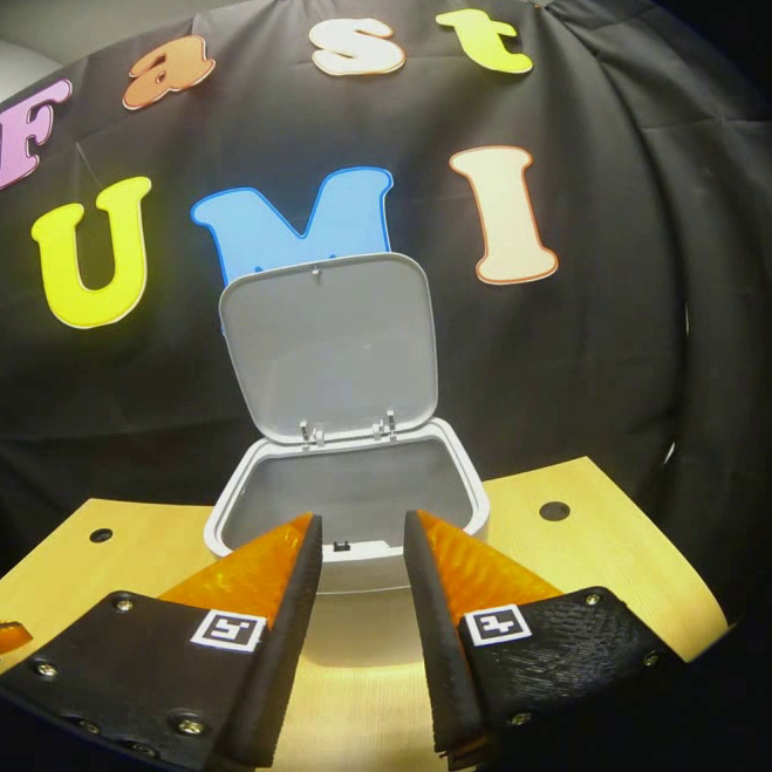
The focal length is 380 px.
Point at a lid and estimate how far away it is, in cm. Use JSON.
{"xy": [327, 322], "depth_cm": 33.4}
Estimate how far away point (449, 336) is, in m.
0.644
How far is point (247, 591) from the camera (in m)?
0.082
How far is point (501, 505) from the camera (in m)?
0.602
